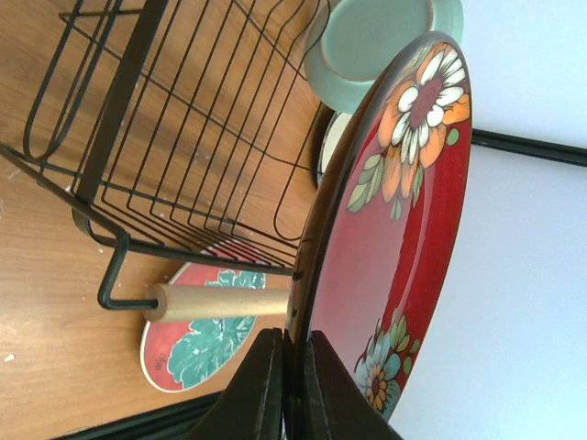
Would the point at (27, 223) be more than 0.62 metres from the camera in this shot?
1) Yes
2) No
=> 2
